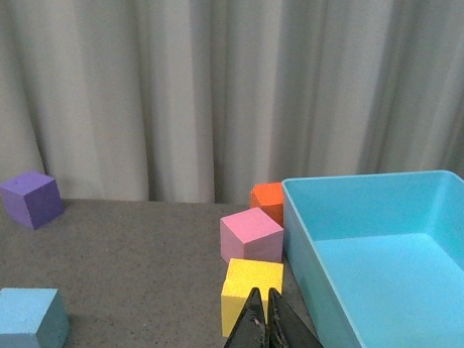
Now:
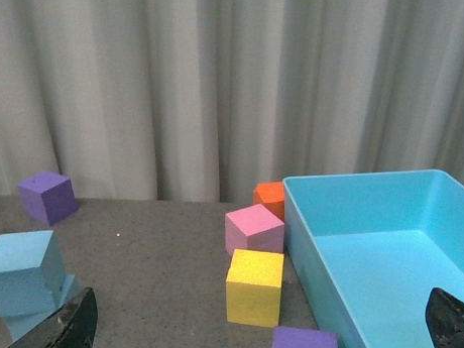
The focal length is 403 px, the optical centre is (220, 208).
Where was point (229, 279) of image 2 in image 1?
[225, 293]
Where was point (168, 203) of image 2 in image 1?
[160, 204]
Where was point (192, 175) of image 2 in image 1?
[185, 174]
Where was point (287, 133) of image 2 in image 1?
[286, 130]
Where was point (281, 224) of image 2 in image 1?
[280, 229]
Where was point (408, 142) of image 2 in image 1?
[412, 140]
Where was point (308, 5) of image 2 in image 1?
out of view
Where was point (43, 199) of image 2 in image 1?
[27, 201]
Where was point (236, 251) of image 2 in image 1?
[232, 261]
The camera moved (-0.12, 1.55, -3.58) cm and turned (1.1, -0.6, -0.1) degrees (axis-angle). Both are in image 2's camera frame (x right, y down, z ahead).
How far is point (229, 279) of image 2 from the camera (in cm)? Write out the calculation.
Same point in image 1: (225, 293)
Lens distortion: small
Without the rotation = (225, 293) rotated by (-1.1, 0.6, 0.1) degrees = (229, 301)
Shift in y = 301 - 279 = 22 px
Pixels from centre = 301 - 208 = 93 px
Depth = (focal length * move down - pixels from centre * move ahead) / shift = (403 * 1.55 - 93 * (-3.58)) / 22 = (624.65 - (-332.94)) / 22 = 957.59 / 22 = 43.5 cm
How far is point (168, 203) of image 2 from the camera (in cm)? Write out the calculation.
Same point in image 1: (160, 204)
Lens distortion: small
Without the rotation = (160, 204) rotated by (-1.1, 0.6, 0.1) degrees = (164, 212)
Shift in y = 212 - 203 = 9 px, too small to triangulate
Depth: about 70.8 cm
